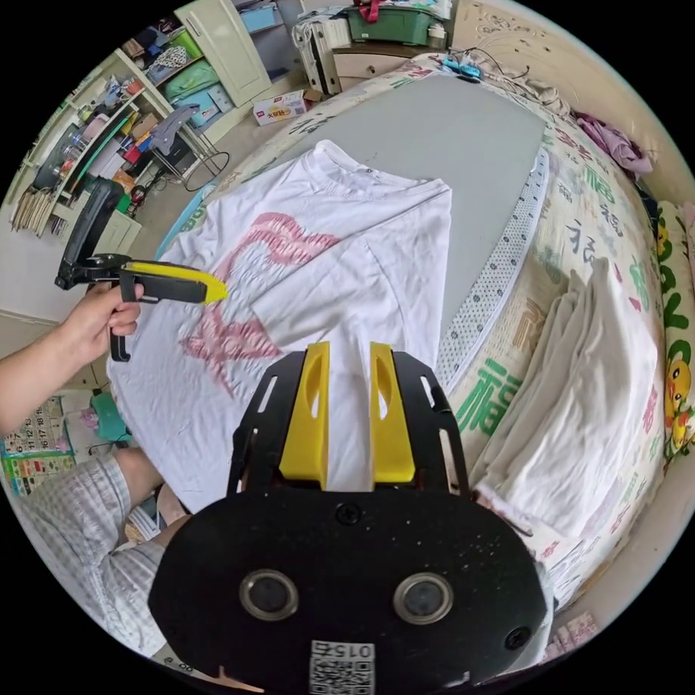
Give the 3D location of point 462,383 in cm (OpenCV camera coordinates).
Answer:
(15.0, 4.6, 25.3)

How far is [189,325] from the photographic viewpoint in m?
0.31

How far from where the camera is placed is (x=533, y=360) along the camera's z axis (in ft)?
0.77

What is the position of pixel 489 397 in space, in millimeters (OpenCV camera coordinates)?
(191, 66, 245)

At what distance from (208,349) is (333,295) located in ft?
0.70

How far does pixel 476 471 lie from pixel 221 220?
1.943 ft

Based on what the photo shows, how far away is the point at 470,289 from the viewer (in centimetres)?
25.8

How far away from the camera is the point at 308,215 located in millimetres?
298

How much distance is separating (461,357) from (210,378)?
0.36 m

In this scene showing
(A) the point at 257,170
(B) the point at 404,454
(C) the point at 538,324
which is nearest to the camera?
(B) the point at 404,454

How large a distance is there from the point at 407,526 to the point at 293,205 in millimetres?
399

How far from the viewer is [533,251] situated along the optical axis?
0.819 feet

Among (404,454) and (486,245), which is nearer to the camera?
(404,454)

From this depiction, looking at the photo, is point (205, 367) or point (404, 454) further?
point (205, 367)

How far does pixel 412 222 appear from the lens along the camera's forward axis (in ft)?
0.90

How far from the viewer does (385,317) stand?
265mm

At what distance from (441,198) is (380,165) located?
12.7 centimetres

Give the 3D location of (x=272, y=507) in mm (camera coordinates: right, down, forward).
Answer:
(-20, 42, 45)

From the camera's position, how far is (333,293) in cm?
27.7

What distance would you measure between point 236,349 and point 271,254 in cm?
15.1

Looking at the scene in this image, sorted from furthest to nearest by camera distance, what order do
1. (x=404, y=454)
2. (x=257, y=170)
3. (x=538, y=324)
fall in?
1. (x=257, y=170)
2. (x=538, y=324)
3. (x=404, y=454)

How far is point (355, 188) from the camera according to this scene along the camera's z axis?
0.964ft

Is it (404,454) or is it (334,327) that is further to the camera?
(334,327)
